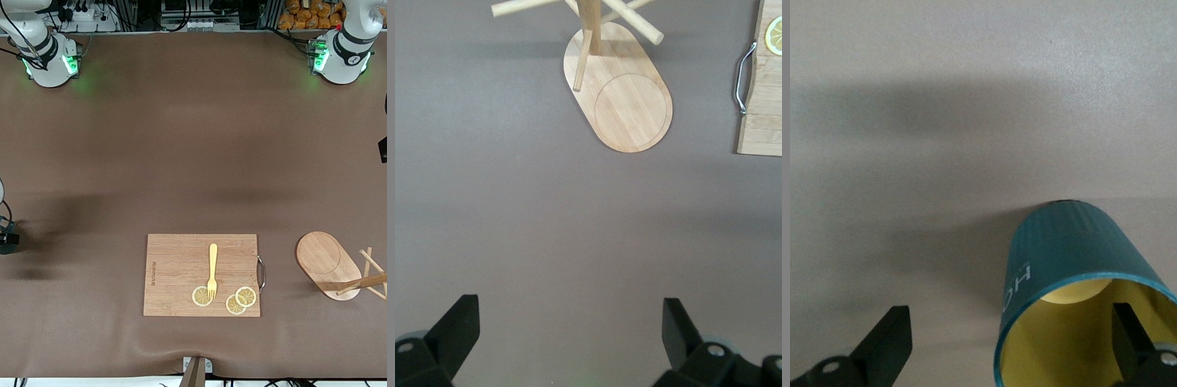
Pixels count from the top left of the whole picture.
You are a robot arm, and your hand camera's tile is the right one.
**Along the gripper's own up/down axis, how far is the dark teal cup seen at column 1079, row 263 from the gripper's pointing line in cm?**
Estimate: 3.1 centimeters up.

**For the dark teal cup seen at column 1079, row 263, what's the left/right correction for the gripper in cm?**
Something like 2.8 centimeters to the right.

